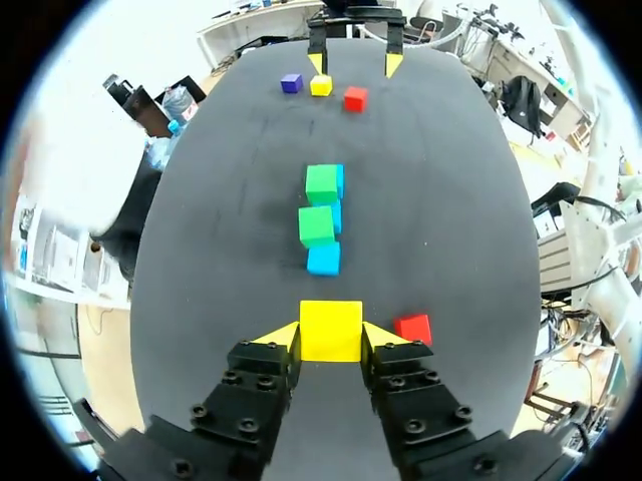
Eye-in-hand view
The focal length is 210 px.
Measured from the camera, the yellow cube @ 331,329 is 11 cm away.
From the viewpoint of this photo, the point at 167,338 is 22 cm away.
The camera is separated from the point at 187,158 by 31 cm.
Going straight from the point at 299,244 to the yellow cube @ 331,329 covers 15 cm.
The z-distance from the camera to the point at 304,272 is 24 cm.
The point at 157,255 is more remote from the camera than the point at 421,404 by 21 cm.
